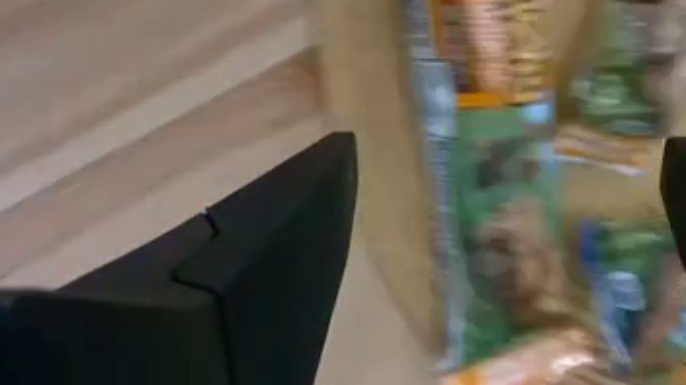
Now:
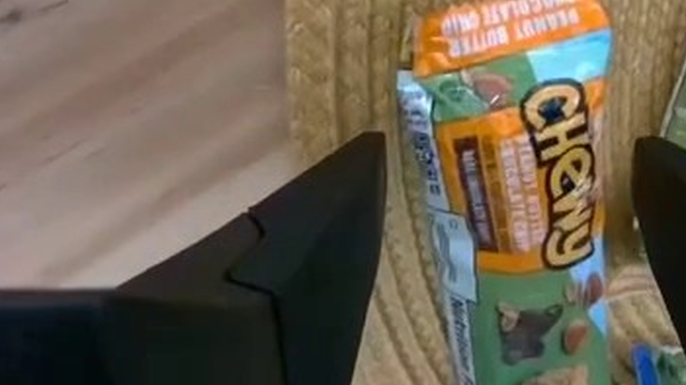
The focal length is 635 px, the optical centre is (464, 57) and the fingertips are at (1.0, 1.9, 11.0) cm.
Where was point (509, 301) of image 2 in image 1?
[479, 135]
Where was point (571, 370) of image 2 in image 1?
[529, 200]
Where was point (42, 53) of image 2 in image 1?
out of view
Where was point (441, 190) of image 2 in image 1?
[428, 40]
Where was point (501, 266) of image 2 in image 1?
[471, 103]
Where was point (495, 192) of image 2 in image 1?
[468, 38]
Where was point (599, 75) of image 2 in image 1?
out of view
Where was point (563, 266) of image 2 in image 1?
[519, 104]
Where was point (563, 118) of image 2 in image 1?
out of view
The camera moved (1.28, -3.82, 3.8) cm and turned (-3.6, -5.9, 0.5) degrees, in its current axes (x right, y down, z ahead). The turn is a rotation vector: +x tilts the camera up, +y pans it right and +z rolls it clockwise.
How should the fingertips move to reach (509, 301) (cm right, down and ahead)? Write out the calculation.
In image 1: (479, 135)
Lens distortion: small
Without the rotation = (479, 135) rotated by (3.6, 5.9, -0.5) degrees = (545, 95)
Parallax in y = 95 - 301 = -206 px
Pixels from centre = 95 - 57 = 38 px
Depth = (focal length · move down - pixels from centre · move ahead) / parallax = (635 · (-3.82) - 38 · 3.8) / (-206) = (-2425.7 - 144.4) / (-206) = -2570.1 / (-206) = 12.5 cm
Right of the camera = (x - centre x) · depth / focal length = (509 - 464) · 12.5 / 635 = 0.9 cm
Down from the camera = (y - centre y) · depth / focal length = (301 - 57) · 12.5 / 635 = 4.8 cm
Offset = (right, down, depth) - fingertips = (0.9, 4.8, 12.5) - (1.0, 1.9, 11.0) = (-0.1, 2.9, 1.5) cm
Between the fingers? no
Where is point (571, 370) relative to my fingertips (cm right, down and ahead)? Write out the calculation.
In image 1: (529, 200)
Lens distortion: small
Without the rotation = (529, 200) rotated by (3.6, 5.9, -0.5) degrees = (596, 160)
Parallax in y = 160 - 370 = -210 px
Pixels from centre = 160 - 57 = 103 px
Depth = (focal length · move down - pixels from centre · move ahead) / parallax = (635 · (-3.82) - 103 · 3.8) / (-210) = (-2425.7 - 391.4) / (-210) = -2817.1 / (-210) = 13.4 cm
Right of the camera = (x - centre x) · depth / focal length = (571 - 464) · 13.4 / 635 = 2.3 cm
Down from the camera = (y - centre y) · depth / focal length = (370 - 57) · 13.4 / 635 = 6.6 cm
Offset = (right, down, depth) - fingertips = (2.3, 6.6, 13.4) - (1.0, 1.9, 11.0) = (1.3, 4.7, 2.4) cm
Between the fingers? no
